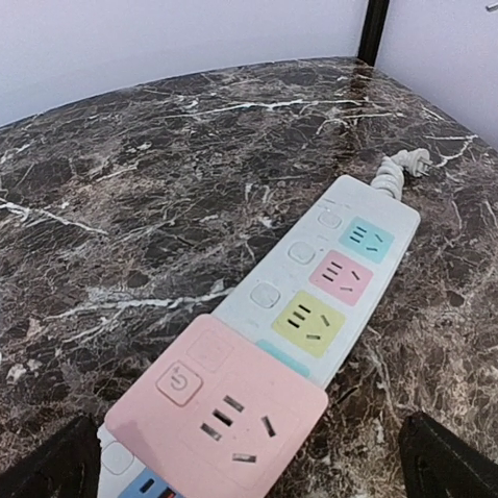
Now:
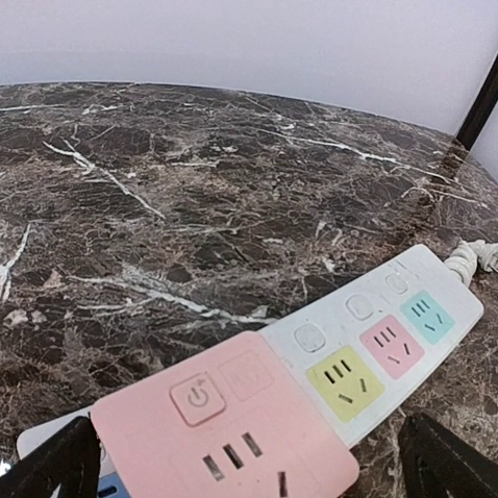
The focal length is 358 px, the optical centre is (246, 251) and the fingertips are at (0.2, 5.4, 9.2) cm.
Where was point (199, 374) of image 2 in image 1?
[173, 364]
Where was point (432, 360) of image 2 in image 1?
[383, 277]
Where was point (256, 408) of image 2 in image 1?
[227, 374]
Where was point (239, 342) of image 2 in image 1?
[196, 326]
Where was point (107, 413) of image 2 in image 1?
[116, 420]
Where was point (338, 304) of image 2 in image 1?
[281, 257]
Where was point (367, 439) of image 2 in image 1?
[348, 363]
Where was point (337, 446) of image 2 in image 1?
[302, 382]
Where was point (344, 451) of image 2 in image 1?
[309, 385]
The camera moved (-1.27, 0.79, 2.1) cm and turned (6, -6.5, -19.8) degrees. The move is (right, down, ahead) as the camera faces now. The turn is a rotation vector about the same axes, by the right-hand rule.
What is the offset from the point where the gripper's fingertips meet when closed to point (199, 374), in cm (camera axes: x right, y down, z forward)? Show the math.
Same point in image 1: (173, 364)
Lens distortion: too large to triangulate
Depth by eye ≈ 9.8 cm
Right of the camera = (x − centre x) × depth ÷ focal length = (199 − 246) × 9.8 ÷ 358 = -1.3 cm
Down from the camera = (y − centre y) × depth ÷ focal length = (374 − 251) × 9.8 ÷ 358 = 3.4 cm
Offset = (right, down, depth) − fingertips = (-1.3, 3.4, 9.8) − (0.2, 5.4, 9.2) = (-1.5, -2.0, 0.6) cm
If I closed now, would that point be between the fingertips? maybe
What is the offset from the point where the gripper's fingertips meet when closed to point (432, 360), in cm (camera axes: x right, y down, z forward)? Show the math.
Same point in image 1: (383, 277)
Lens distortion: too large to triangulate
Depth by eye ≈ 18.9 cm
Right of the camera ≈ 11.2 cm
Down from the camera ≈ 6.6 cm
Offset = (right, down, depth) − fingertips = (11.2, 6.6, 18.9) − (0.2, 5.4, 9.2) = (11.0, 1.2, 9.7) cm
If I closed now, would that point be between the fingertips? no
